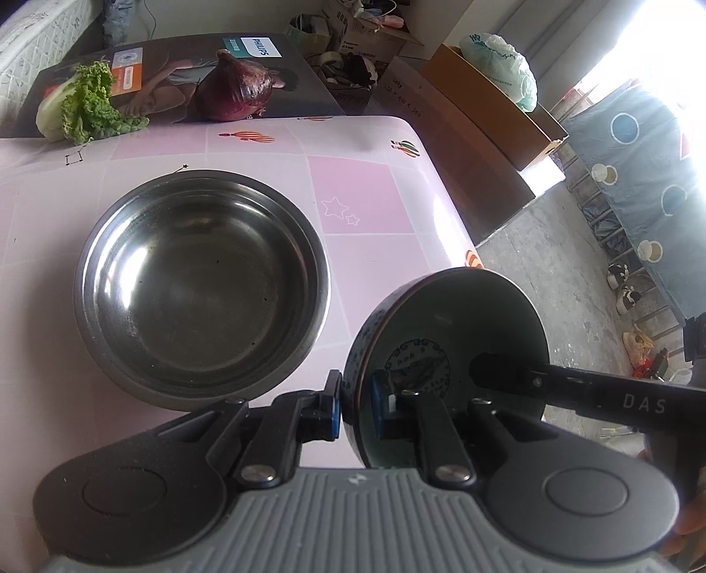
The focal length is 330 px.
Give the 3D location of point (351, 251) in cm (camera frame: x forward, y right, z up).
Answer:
(29.2, -0.3, 4.4)

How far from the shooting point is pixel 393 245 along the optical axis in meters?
0.31

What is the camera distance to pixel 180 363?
19.4cm

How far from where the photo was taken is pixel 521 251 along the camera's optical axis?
1.28 m

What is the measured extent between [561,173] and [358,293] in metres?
0.98

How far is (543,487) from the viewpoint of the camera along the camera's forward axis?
0.05 metres

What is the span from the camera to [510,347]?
0.17m

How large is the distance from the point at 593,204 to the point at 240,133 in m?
2.32

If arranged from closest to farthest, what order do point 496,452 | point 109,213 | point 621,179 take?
1. point 496,452
2. point 109,213
3. point 621,179

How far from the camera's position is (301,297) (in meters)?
0.22

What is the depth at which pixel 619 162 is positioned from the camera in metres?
1.44

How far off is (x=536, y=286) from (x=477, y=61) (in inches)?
35.75

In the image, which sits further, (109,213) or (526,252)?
(526,252)

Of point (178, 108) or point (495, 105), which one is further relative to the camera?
point (495, 105)

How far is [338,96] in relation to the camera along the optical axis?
43.41 inches

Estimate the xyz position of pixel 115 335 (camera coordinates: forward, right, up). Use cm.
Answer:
(16.5, -14.9, -2.2)

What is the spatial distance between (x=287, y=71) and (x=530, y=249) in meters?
1.25

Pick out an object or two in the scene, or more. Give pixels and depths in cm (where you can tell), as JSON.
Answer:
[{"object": "ceramic bowl", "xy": [446, 352], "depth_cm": 18.3}, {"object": "leafy lettuce", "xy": [84, 108]}, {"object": "red onion", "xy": [233, 88], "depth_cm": 30.9}, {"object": "counter", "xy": [366, 194], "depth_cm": 32.7}]
